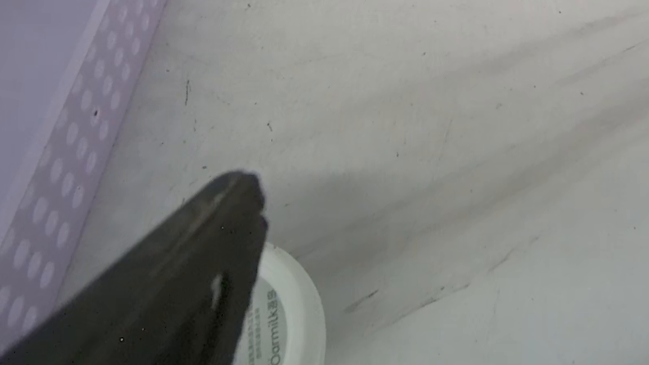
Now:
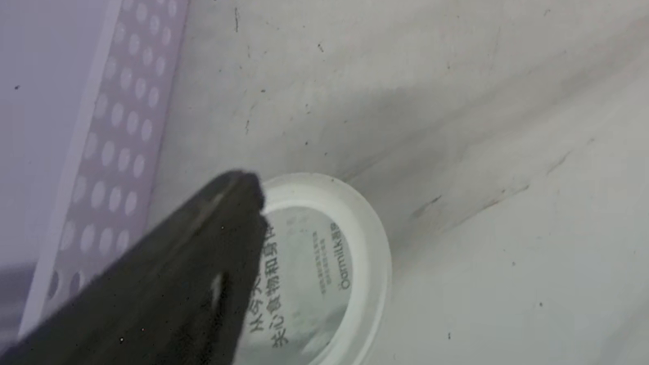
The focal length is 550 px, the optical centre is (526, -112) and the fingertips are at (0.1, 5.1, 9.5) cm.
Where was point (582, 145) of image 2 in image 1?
[525, 243]
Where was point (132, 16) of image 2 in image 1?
[91, 71]
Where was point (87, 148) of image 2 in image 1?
[24, 198]
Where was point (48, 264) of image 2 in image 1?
out of view
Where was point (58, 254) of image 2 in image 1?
out of view
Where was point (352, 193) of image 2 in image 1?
[294, 264]
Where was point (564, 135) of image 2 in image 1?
[508, 232]
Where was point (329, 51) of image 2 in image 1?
[278, 131]
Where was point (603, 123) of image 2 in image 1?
[548, 221]
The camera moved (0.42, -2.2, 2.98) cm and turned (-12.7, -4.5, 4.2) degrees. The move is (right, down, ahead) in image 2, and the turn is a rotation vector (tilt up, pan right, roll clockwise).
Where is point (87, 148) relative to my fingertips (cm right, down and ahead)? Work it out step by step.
Match in image 1: (24, 198)
Lens distortion: small
With the camera's turn undone = (24, 198) rotated by (12.7, 4.5, -4.2) degrees = (155, 68)
Disparity in y = 68 - 148 = -80 px
Pixels from centre = 68 - (-112) = 180 px
Depth = (focal length × move down - pixels from centre × move ahead) / disparity = (550 × (-2.2) - 180 × 2.98) / (-80) = (-1210 - 536.4) / (-80) = -1746.4 / (-80) = 21.8 cm
Right of the camera ≈ -17.4 cm
Down from the camera ≈ 9.7 cm
From the fingertips = (right, down, depth) - fingertips = (-17.4, 9.7, 21.8) - (0.1, 5.1, 9.5) = (-17.5, 4.6, 12.3) cm
Between the fingers? no
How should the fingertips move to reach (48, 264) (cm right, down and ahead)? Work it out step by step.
Match in image 1: out of view, so can't triangulate
Estimated depth ≈ 18.9 cm
Right of the camera ≈ -16.5 cm
Down from the camera ≈ 12.1 cm
From the fingertips = (right, down, depth) - fingertips = (-16.5, 12.1, 18.9) - (0.1, 5.1, 9.5) = (-16.6, 7.0, 9.4) cm
Between the fingers? no
